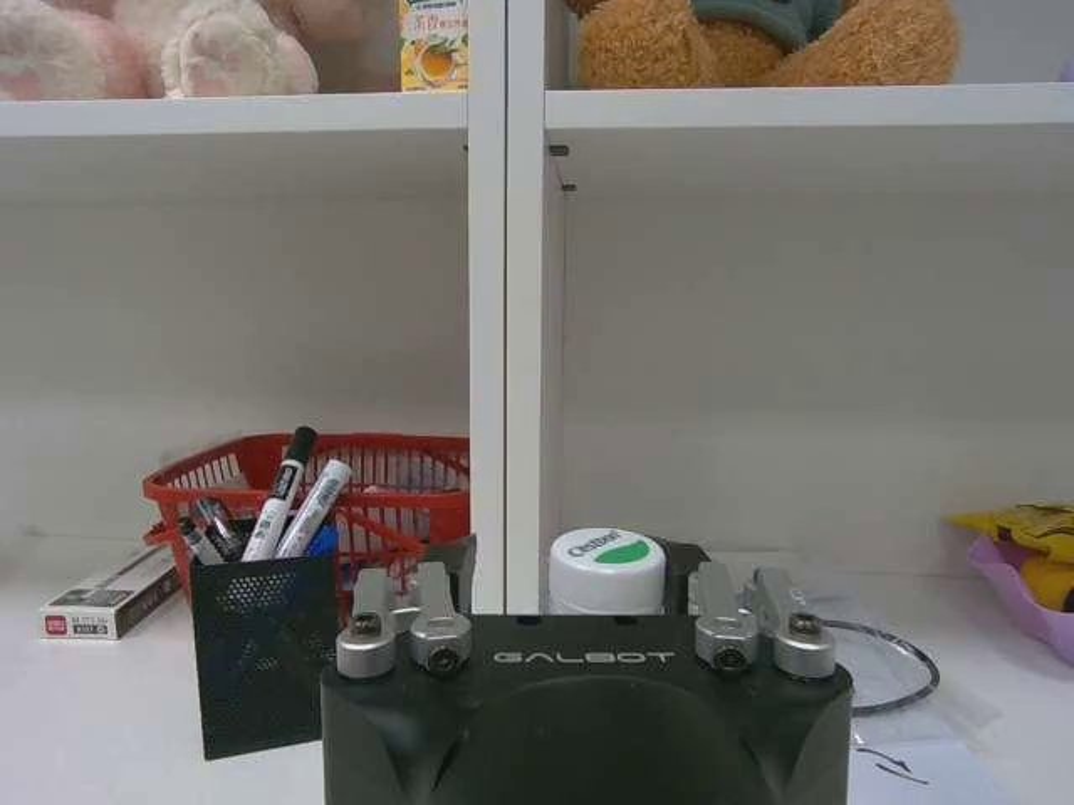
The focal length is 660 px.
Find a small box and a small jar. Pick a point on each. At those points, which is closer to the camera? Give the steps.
Small box: at (103, 596), depth ~ 47.9 cm
Small jar: at (608, 566), depth ~ 17.1 cm
Compare the depths: 17.1 < 47.9
Answer: small jar
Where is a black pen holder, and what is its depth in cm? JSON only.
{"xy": [260, 646], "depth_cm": 34.6}
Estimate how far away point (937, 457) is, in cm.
56.0
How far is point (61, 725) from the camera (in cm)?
37.2
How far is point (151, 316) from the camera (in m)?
0.604
